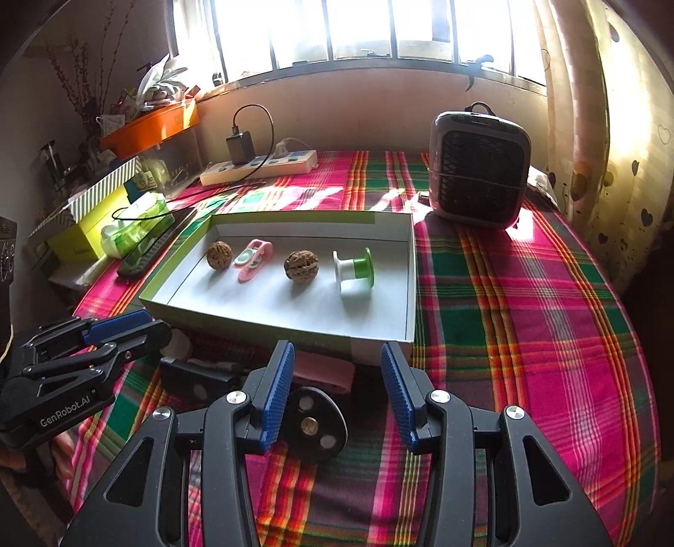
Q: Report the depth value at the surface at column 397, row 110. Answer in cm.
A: 46.4 centimeters
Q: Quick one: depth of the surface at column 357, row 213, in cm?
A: 25.4 centimeters
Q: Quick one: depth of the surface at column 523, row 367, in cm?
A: 15.0 centimeters
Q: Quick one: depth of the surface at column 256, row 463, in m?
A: 0.129 meters
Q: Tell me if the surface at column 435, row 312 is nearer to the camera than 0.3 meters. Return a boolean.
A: true
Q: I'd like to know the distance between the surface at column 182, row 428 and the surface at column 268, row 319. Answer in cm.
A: 14.9 centimeters
